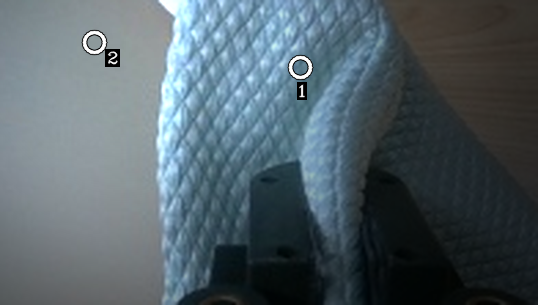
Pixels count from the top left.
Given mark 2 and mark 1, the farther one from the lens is mark 2.
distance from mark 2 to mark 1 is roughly 65 millimetres
